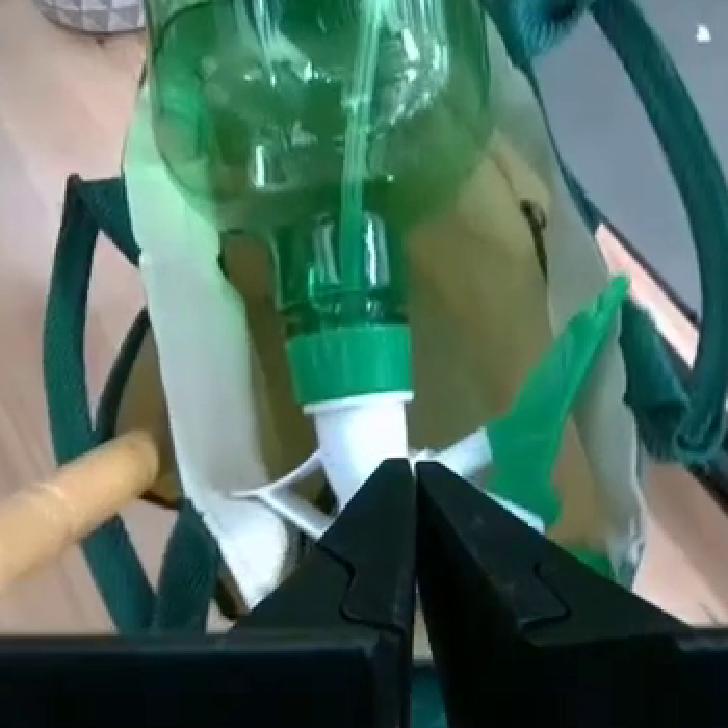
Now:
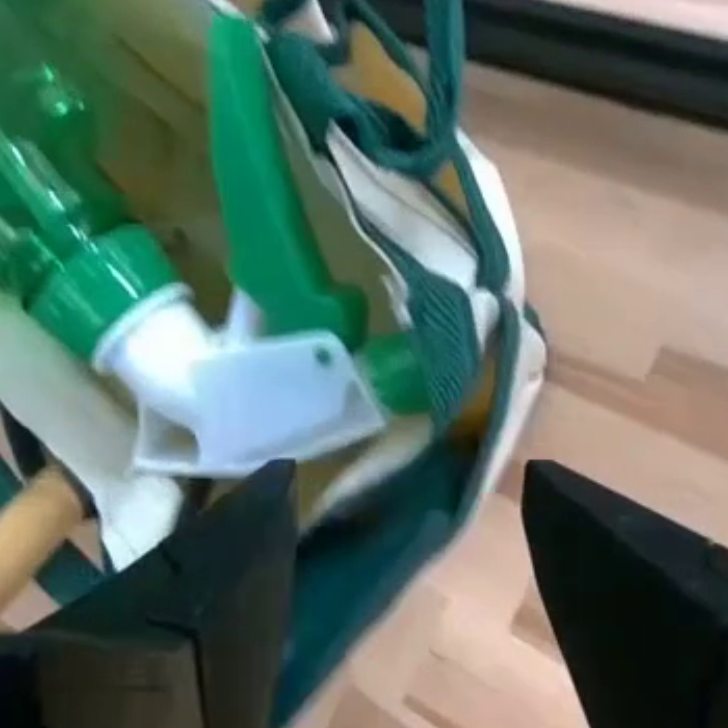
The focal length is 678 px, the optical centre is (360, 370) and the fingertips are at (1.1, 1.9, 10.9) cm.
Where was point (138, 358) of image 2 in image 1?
[351, 428]
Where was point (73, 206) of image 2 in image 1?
[380, 286]
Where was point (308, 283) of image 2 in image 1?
[545, 474]
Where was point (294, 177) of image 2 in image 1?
[576, 401]
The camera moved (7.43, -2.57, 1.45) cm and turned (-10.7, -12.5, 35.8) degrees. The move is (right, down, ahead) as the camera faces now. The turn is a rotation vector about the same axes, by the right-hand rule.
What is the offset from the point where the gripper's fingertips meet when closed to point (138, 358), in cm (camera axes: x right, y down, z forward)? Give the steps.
Same point in image 1: (351, 428)
Lens distortion: small
Corrected for the turn = (351, 428) rotated by (10.7, 12.5, -35.8) degrees = (489, 257)
Parallax in x = 489 − 138 = 351 px
Pixels from centre = 489 − 360 = 129 px
Depth = (focal length × move right − pixels from centre × move ahead) / parallax = (678 × 7.43 − 129 × 1.45) / 351 = (5037.54 − 187.05) / 351 = 4850.49 / 351 = 13.8 cm
Right of the camera = (x − centre x) × depth / focal length = (138 − 360) × 13.8 / 678 = -4.5 cm
Down from the camera = (y − centre y) × depth / focal length = (358 − 370) × 13.8 / 678 = -0.2 cm
Offset = (right, down, depth) − fingertips = (-4.5, -0.2, 13.8) − (1.1, 1.9, 10.9) = (-5.6, -2.1, 2.9) cm
Between the fingers? no
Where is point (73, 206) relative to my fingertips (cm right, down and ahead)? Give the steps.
Same point in image 1: (380, 286)
Lens distortion: small
Corrected for the turn = (380, 286) rotated by (10.7, 12.5, -35.8) degrees = (428, 115)
Parallax in x = 428 − 73 = 355 px
Pixels from centre = 428 − 360 = 68 px
Depth = (focal length × move right − pixels from centre × move ahead) / parallax = (678 × 7.43 − 68 × 1.45) / 355 = (5037.54 − 98.6) / 355 = 4938.94 / 355 = 13.9 cm
Right of the camera = (x − centre x) × depth / focal length = (73 − 360) × 13.9 / 678 = -5.9 cm
Down from the camera = (y − centre y) × depth / focal length = (206 − 370) × 13.9 / 678 = -3.4 cm
Offset = (right, down, depth) − fingertips = (-5.9, -3.4, 13.9) − (1.1, 1.9, 10.9) = (-7.0, -5.3, 3.0) cm
Between the fingers? no
